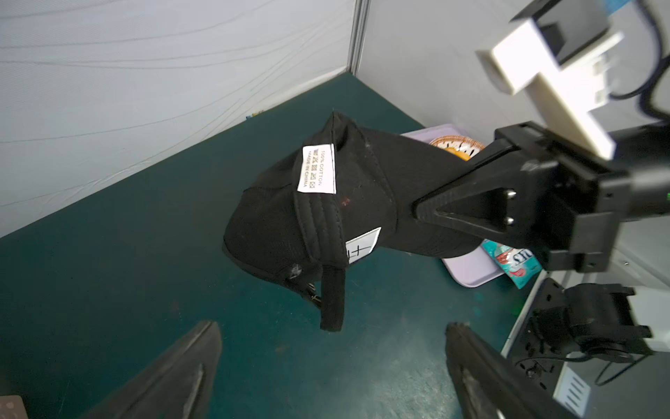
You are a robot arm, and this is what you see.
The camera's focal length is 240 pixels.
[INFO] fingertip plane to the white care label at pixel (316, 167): 0.075 m.
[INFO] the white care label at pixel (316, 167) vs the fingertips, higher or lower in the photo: Higher.
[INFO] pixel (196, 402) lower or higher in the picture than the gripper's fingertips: Lower.
